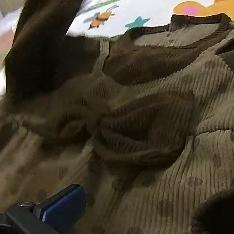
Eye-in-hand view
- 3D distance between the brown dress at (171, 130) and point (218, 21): 204 mm
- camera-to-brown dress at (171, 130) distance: 184 mm
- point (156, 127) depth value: 192 mm
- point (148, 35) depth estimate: 368 mm
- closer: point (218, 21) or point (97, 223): Point (97, 223)
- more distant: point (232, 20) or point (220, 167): Point (232, 20)
